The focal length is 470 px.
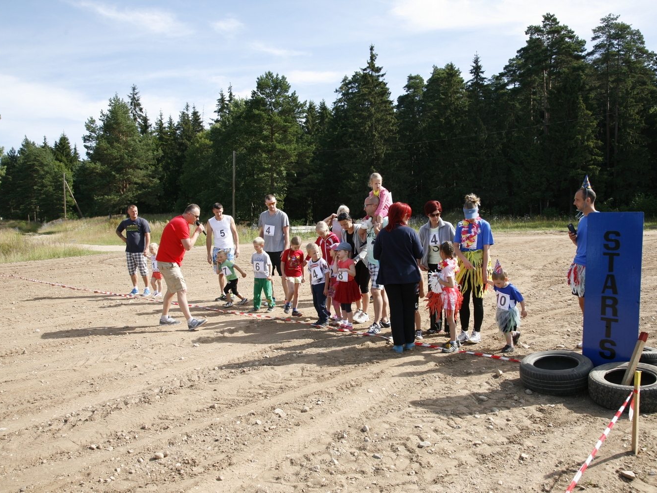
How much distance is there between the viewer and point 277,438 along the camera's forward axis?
4375mm

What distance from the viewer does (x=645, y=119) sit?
40248 millimetres

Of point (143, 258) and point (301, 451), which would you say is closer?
point (301, 451)

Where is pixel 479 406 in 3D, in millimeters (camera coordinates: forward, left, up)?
(4870, -1583, -1678)

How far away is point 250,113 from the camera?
51039 millimetres

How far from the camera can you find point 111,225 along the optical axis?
39116 millimetres

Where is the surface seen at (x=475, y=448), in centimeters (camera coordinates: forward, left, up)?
(407, -129, -177)

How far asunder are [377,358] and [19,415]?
424 cm

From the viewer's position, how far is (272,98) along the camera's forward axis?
173ft

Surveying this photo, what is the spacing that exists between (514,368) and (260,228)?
5.51 metres

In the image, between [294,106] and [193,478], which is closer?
[193,478]

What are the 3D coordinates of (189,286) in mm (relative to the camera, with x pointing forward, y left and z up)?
(12750, 3798, -1085)

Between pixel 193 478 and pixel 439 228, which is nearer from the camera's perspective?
pixel 193 478

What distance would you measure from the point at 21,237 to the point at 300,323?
20453 mm

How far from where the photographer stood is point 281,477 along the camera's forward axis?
3737 mm

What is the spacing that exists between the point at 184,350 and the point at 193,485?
3.58 meters

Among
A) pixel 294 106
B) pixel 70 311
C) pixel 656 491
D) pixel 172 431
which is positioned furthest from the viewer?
pixel 294 106

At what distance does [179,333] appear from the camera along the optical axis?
796cm

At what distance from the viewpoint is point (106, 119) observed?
2405 inches

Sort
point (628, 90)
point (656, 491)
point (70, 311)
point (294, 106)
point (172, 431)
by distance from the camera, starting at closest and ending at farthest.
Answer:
point (656, 491) → point (172, 431) → point (70, 311) → point (628, 90) → point (294, 106)

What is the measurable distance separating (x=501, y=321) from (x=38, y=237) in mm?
26948

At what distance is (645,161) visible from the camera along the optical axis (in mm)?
38042

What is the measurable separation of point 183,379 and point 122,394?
2.34 feet
